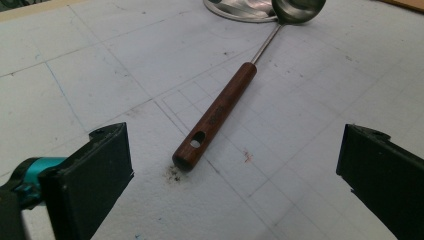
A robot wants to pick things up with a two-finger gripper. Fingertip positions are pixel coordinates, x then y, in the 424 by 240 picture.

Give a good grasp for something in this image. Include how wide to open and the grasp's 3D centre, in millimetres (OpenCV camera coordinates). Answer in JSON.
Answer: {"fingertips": [[203, 105], [241, 121]], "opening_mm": 38, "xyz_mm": [9, -6, 192]}

